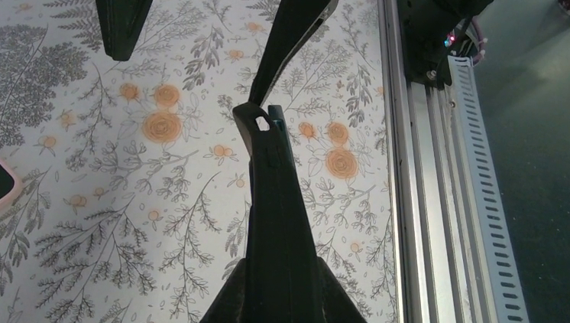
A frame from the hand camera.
At what distance from the camera does pixel x=433, y=244 appear? Say it as you would aloud.
Thirty-seven centimetres.
At what distance from the camera does pixel x=513, y=292 appear? Say it as you would aloud.
Thirty-seven centimetres.
At what distance from the camera does pixel x=174, y=283 appear? Say it as you would aloud.
Twenty-nine centimetres.
At what distance from the camera does pixel x=266, y=56 appear? Say it as you would aloud.
Sixteen centimetres.
